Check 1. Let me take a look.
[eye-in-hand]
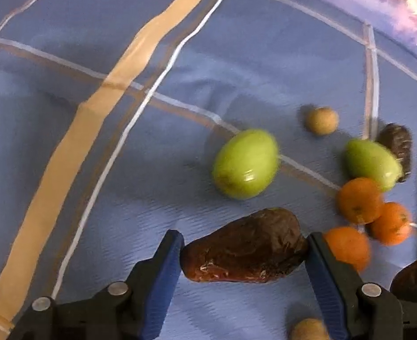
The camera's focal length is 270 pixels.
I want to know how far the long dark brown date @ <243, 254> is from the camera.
0.105 m
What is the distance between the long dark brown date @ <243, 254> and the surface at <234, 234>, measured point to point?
0.009 m
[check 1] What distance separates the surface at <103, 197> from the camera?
0.175 m
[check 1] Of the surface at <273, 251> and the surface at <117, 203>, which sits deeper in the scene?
the surface at <117, 203>
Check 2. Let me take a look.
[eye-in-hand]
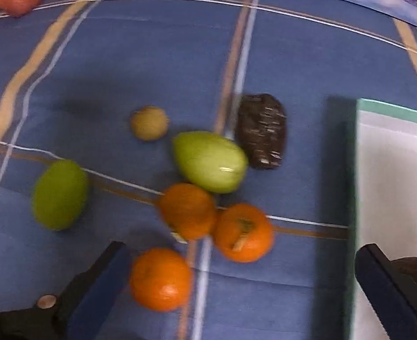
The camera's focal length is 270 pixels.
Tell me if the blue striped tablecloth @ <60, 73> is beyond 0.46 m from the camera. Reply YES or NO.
NO
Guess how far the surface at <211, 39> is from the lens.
0.241 m
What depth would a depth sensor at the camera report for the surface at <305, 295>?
0.158 m
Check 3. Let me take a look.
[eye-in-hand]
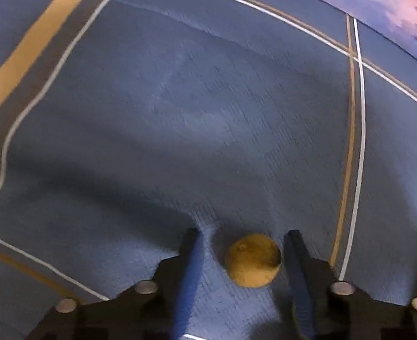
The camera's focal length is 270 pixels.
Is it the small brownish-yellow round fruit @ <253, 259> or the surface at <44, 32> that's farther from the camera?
the surface at <44, 32>
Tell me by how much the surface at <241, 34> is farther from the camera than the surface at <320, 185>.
0.023 m
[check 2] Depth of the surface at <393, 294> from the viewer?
0.067 m
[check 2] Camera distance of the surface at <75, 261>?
0.171 m
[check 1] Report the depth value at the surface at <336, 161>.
0.210 m
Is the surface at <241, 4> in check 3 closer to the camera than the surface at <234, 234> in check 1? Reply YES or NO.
NO
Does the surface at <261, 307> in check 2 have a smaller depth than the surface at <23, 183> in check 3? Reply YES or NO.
NO
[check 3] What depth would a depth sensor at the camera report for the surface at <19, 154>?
0.123 m
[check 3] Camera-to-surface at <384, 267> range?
0.141 m
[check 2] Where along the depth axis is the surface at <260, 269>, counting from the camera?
0.167 m
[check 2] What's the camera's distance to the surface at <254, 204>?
0.183 m
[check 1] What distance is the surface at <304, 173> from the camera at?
0.201 m
